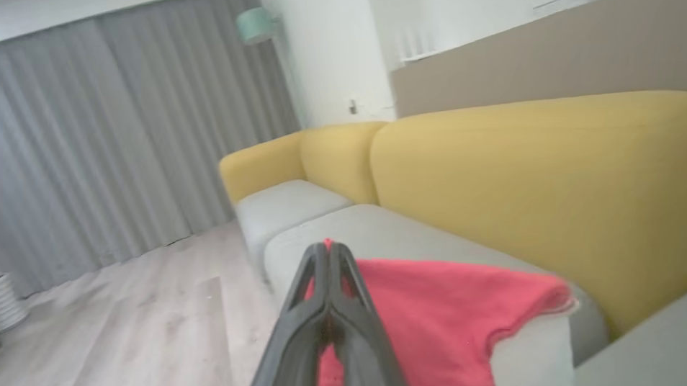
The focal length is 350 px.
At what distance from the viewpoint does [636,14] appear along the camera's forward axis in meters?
0.82

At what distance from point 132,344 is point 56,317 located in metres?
1.19

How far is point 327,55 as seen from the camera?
2.51m

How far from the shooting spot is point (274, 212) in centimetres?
194.9

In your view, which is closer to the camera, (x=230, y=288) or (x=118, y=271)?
(x=230, y=288)

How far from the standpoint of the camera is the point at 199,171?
3457 mm

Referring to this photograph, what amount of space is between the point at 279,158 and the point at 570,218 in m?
2.25

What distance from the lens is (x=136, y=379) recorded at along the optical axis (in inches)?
54.18

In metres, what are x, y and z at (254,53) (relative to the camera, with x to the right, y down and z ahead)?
(-0.877, -1.368, 3.535)

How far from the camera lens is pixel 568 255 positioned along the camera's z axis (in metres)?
0.81

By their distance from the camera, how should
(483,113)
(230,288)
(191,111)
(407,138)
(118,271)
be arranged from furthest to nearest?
(191,111), (118,271), (230,288), (407,138), (483,113)

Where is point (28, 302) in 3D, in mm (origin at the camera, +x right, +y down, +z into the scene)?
(-2753, 949, 2787)

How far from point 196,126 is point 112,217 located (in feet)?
3.86

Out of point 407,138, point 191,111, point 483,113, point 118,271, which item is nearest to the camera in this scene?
point 483,113

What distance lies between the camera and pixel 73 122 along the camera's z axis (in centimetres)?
299.3

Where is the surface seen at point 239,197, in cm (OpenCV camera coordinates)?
(-82.3, 3.7, 275.4)

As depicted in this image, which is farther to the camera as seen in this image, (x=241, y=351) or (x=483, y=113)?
(x=241, y=351)

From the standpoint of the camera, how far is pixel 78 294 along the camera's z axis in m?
2.64

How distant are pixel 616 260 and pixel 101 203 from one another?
3.72 metres

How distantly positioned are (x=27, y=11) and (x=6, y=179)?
1.41 m

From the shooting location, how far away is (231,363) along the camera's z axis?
1328 mm

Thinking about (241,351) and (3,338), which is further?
(3,338)

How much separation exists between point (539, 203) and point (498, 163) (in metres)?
0.14
